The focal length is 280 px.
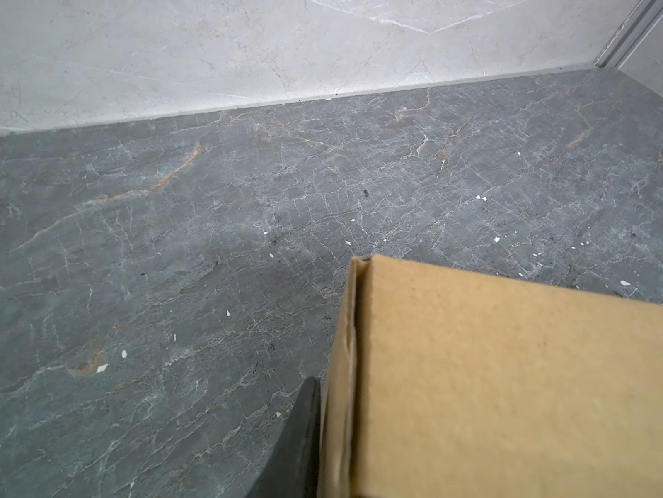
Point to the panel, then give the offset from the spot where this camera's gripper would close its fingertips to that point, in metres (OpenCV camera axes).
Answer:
(543, 387), offset (0.041, -0.021, -0.040)

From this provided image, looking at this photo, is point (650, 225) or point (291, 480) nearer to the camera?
point (291, 480)

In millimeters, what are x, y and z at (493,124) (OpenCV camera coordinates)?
(230, -165, 382)

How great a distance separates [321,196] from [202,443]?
0.21 m

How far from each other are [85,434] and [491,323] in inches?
9.54

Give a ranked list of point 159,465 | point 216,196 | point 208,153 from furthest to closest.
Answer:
point 208,153 > point 216,196 > point 159,465

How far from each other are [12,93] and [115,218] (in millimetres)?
205

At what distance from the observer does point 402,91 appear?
405 mm

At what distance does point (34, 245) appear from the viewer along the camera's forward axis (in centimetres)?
24.6

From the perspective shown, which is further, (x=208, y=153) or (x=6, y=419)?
(x=208, y=153)

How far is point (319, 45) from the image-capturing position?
363 millimetres

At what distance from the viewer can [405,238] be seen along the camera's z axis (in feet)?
0.90

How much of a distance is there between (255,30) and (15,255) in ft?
1.05

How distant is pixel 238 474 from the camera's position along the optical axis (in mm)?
177

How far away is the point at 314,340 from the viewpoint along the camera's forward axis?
0.719ft

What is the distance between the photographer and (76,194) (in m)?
0.28

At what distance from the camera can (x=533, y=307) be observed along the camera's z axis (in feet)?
0.22

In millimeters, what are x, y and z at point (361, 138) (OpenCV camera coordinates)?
(39, -131, 346)
